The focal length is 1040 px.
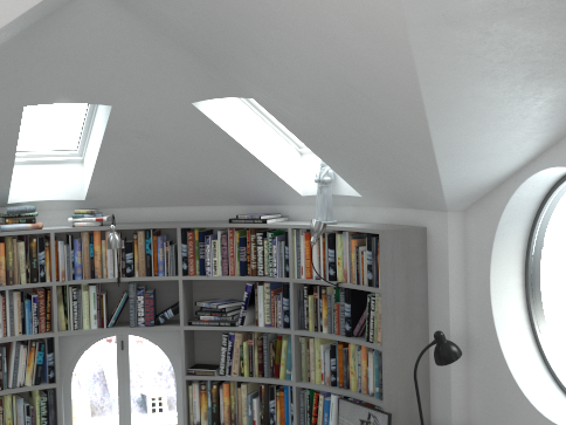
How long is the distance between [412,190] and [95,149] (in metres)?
2.40

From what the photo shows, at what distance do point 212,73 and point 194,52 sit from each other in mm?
248

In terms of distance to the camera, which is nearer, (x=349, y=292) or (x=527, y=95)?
(x=527, y=95)

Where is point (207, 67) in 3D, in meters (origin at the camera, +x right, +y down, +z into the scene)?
(-0.46, -0.88, 6.32)

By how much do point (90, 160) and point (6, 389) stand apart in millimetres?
1774

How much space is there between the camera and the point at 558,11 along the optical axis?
4208 mm

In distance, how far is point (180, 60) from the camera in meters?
6.39

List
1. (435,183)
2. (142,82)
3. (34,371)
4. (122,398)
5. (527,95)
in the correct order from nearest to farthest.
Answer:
(527,95) → (435,183) → (142,82) → (34,371) → (122,398)

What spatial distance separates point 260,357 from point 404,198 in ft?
5.75

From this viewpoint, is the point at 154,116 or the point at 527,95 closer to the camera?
the point at 527,95

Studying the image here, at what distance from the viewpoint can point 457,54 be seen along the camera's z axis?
4432 millimetres

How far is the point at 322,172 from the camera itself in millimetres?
7360

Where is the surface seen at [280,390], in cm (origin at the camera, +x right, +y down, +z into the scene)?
(-2, 131, 767)

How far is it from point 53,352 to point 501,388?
3371 mm

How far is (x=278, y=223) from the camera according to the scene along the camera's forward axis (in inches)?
301

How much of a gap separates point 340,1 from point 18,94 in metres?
3.05

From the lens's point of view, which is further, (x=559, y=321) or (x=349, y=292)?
(x=559, y=321)

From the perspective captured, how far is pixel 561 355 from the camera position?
23.2 metres

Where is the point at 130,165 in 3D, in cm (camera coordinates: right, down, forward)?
(-112, -34, 763)

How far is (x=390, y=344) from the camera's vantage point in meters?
6.81

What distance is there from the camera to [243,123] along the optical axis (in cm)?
721

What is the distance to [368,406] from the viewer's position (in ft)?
22.8

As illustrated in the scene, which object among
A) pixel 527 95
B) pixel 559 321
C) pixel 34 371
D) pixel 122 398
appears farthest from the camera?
pixel 559 321
